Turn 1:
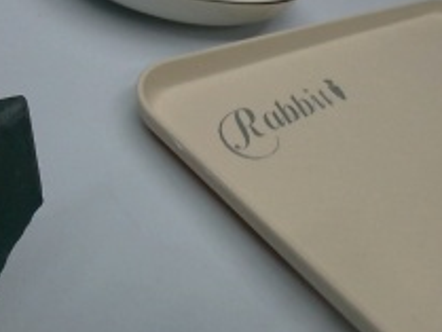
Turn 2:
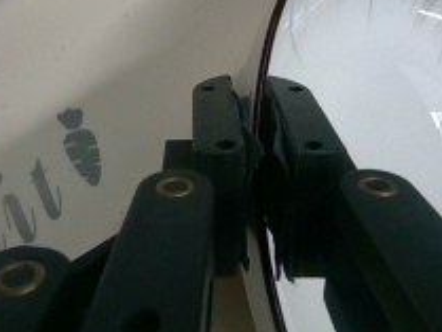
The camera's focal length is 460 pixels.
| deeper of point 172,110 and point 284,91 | point 172,110 |
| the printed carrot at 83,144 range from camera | 119 mm |
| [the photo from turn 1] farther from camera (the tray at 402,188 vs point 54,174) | the tray at 402,188 |
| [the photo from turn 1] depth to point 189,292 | 148 mm |
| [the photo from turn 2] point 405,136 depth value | 184 mm |
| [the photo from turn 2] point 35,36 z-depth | 116 mm |
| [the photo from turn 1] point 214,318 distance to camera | 144 mm |
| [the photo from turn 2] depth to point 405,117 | 184 mm |
